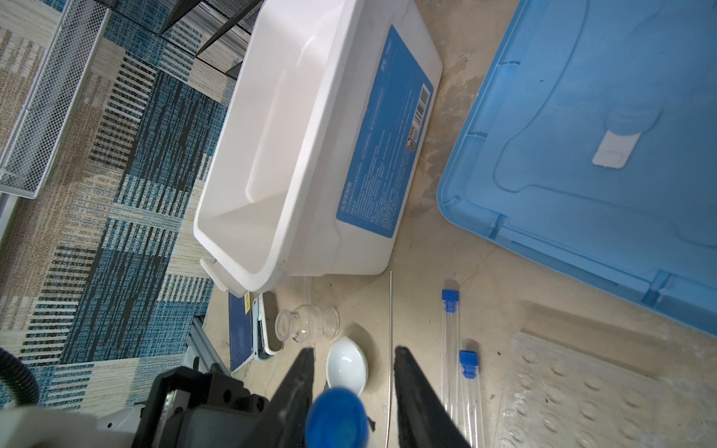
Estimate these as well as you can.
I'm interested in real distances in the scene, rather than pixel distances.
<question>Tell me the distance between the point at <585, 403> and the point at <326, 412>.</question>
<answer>21.4 cm</answer>
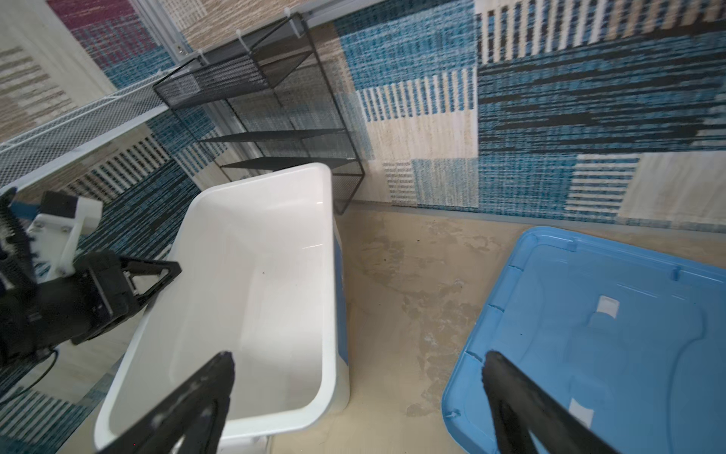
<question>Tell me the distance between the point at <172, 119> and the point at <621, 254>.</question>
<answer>91.5 cm</answer>
